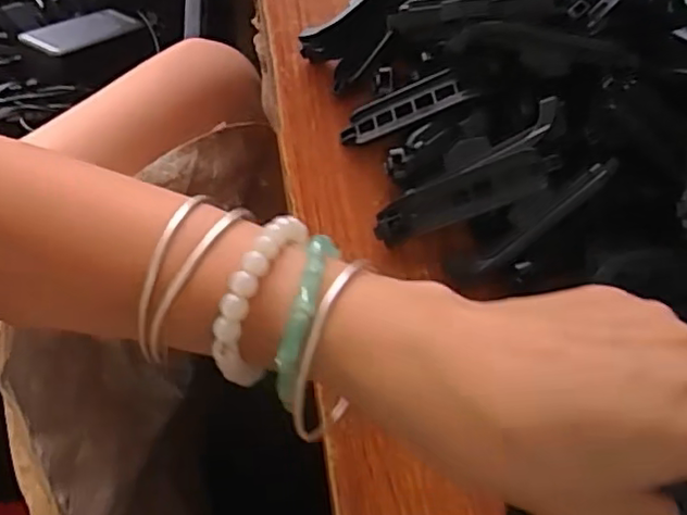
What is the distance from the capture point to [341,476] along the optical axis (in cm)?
24.8

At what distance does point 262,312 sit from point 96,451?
191 millimetres

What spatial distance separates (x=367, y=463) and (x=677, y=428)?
0.115m

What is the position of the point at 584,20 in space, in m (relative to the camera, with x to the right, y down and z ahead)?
(0.098, -0.096, 0.270)

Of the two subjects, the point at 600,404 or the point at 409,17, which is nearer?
the point at 600,404

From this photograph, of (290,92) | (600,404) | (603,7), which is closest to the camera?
(600,404)

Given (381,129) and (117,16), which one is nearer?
(381,129)

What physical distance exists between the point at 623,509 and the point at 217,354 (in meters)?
0.128

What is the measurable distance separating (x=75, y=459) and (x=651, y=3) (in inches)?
13.06

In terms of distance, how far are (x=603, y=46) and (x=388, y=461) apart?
185mm

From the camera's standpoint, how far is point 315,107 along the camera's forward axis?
12.24 inches

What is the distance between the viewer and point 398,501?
0.247 metres

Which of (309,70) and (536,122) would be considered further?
(309,70)

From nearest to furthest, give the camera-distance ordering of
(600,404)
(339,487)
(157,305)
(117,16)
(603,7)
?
(600,404) → (157,305) → (339,487) → (603,7) → (117,16)

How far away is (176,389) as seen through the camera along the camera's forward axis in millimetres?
418

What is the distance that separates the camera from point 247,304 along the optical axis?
0.198 meters

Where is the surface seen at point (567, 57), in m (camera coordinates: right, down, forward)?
(0.091, -0.082, 0.271)

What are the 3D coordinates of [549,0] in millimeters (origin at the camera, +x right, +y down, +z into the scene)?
(82, -103, 267)

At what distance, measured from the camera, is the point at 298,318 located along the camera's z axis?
0.626 feet

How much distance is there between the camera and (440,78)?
285 millimetres

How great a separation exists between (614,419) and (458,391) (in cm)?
4.0

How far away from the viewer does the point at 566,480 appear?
17.8cm

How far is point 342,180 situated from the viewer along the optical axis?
0.981 ft
